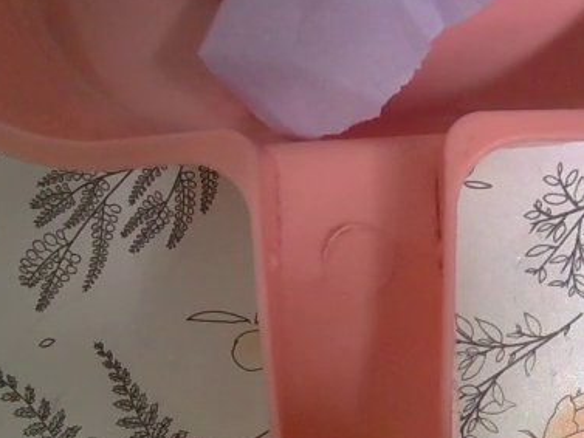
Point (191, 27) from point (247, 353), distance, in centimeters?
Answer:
6.0 cm
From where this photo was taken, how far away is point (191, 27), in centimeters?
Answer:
11.1 cm
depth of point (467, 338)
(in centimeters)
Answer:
10.9 cm
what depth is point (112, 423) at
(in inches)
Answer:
4.8 in
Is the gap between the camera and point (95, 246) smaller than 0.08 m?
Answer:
no
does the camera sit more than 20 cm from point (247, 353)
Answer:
no
